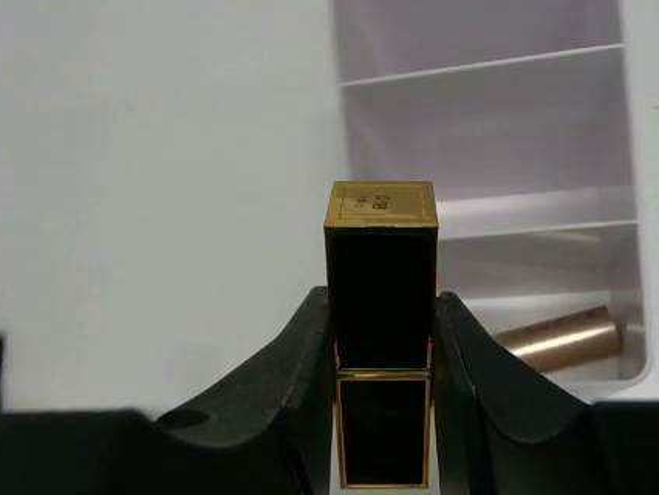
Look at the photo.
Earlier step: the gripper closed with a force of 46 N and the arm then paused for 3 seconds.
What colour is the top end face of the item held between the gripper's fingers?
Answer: Gold
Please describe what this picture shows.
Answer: A dark gripper holds a rectangular item with shiny trim above a pale surface, beside a container divided into compartments.
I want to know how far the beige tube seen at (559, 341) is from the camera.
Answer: ~22.8 cm
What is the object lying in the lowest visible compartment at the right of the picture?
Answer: It is a shiny, metallic-looking cylinder.
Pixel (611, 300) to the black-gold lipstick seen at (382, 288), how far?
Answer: ~15.8 cm
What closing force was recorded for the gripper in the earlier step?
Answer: 46 N
